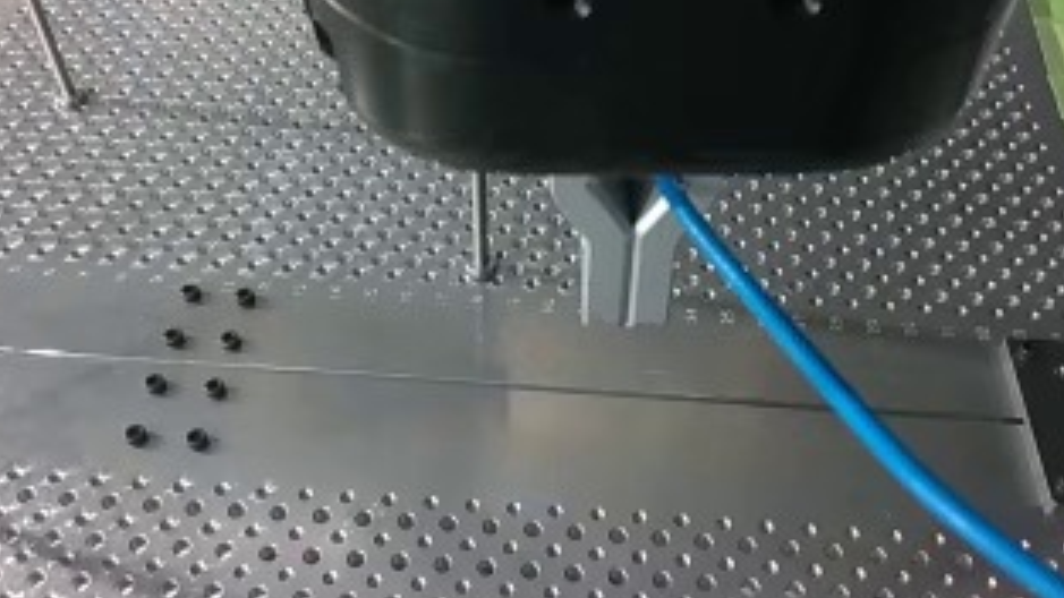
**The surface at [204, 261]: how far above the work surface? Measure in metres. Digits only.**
0.000

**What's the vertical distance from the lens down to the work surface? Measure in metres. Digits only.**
0.454

